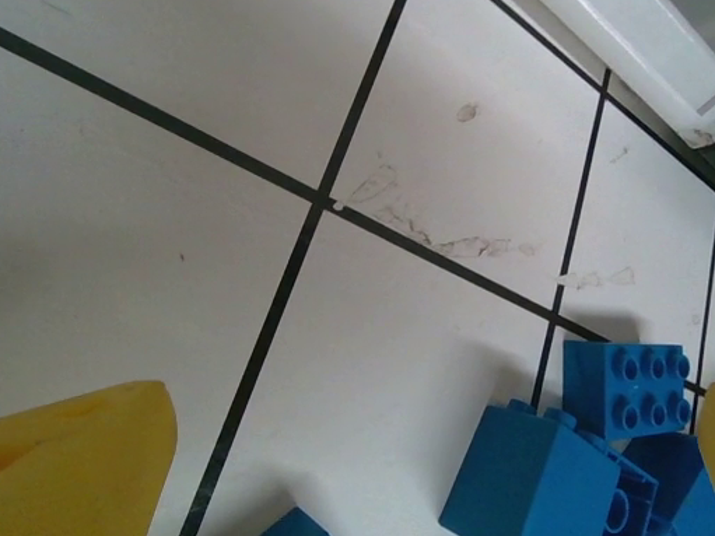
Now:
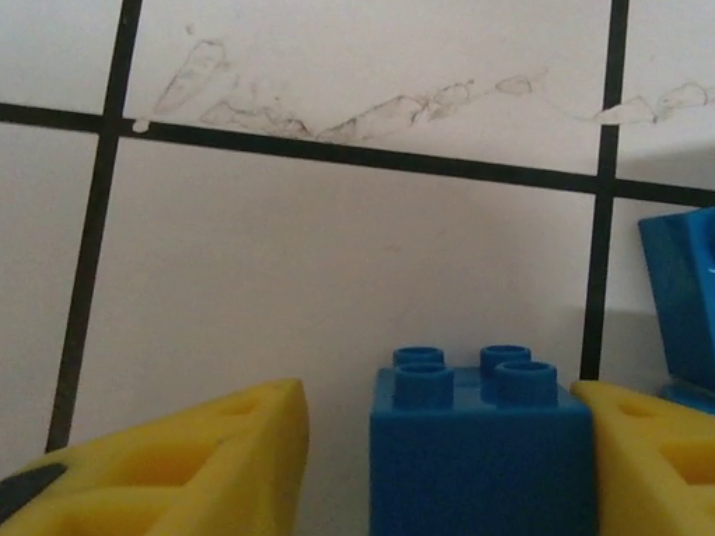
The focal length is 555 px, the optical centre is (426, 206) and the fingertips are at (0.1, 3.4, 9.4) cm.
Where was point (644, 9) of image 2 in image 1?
[583, 227]
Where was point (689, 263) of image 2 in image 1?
[600, 369]
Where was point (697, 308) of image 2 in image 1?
[599, 392]
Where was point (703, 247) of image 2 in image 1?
[609, 362]
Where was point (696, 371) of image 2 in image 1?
[587, 426]
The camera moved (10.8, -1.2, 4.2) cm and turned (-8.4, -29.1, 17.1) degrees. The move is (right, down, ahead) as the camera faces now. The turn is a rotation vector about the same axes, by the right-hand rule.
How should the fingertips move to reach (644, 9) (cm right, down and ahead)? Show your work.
Same point in image 1: (583, 227)
Lens distortion: small
Corrected for the turn = (583, 227) rotated by (8.4, 29.1, -17.1) degrees = (964, 19)
Parallax in x = 964 - 644 = 320 px
Pixels from centre = 964 - 426 = 538 px
Depth = (focal length * move right - pixels from centre * move ahead) / parallax = (555 * 10.8 - 538 * 4.2) / 320 = (5994 - 2259.6) / 320 = 3734.4 / 320 = 11.7 cm
Right of the camera = (x - centre x) * depth / focal length = (644 - 426) * 11.7 / 555 = 4.6 cm
Down from the camera = (y - centre y) * depth / focal length = (9 - 206) * 11.7 / 555 = -4.2 cm
From the fingertips = (right, down, depth) - fingertips = (4.6, -4.2, 11.7) - (0.1, 3.4, 9.4) = (4.5, -7.6, 2.3) cm
If I closed now, would that point be between the fingertips? no
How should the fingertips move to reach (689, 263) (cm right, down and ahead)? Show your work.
Same point in image 1: (600, 369)
Lens distortion: small
Corrected for the turn = (600, 369) rotated by (8.4, 29.1, -17.1) degrees = (1044, 198)
Parallax in x = 1044 - 689 = 355 px
Pixels from centre = 1044 - 426 = 618 px
Depth = (focal length * move right - pixels from centre * move ahead) / parallax = (555 * 10.8 - 618 * 4.2) / 355 = (5994 - 2595.6) / 355 = 3398.4 / 355 = 9.6 cm
Right of the camera = (x - centre x) * depth / focal length = (689 - 426) * 9.6 / 555 = 4.5 cm
Down from the camera = (y - centre y) * depth / focal length = (263 - 206) * 9.6 / 555 = 1.0 cm
From the fingertips = (right, down, depth) - fingertips = (4.5, 1.0, 9.6) - (0.1, 3.4, 9.4) = (4.4, -2.4, 0.2) cm
If I closed now, would that point be between the fingertips? no
